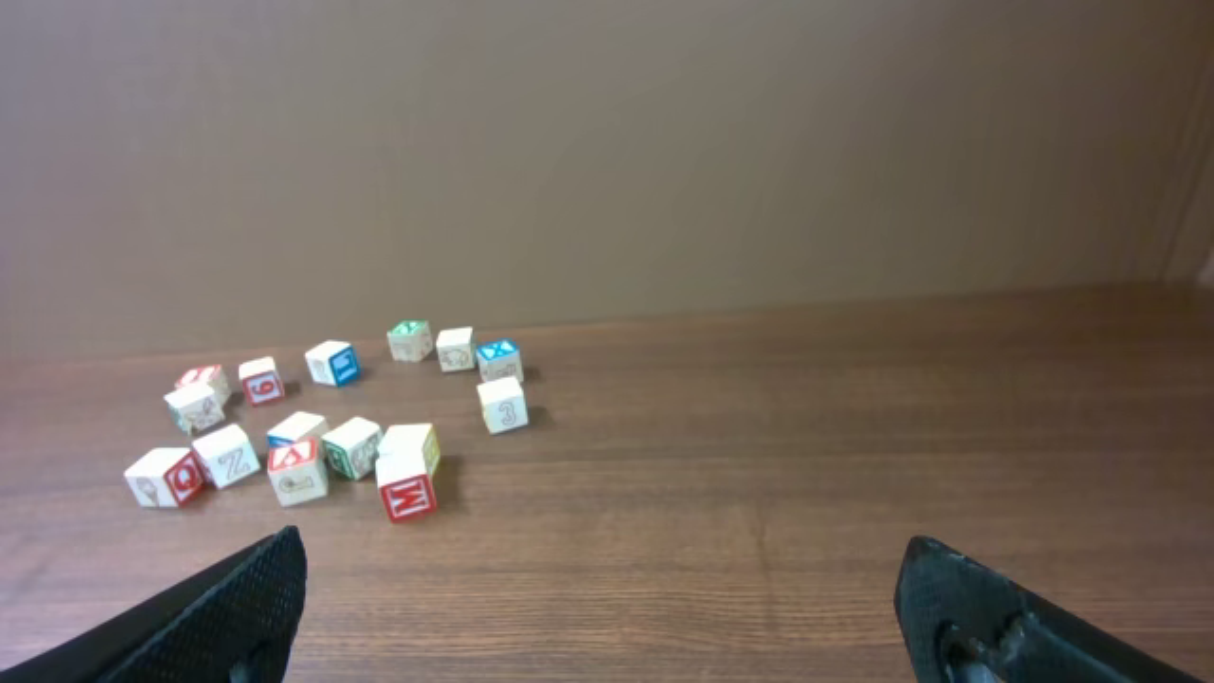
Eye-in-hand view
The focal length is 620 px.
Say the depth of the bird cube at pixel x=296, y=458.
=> Approximately 16.1in.
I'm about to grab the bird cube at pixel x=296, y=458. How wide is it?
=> Approximately 1.3in.
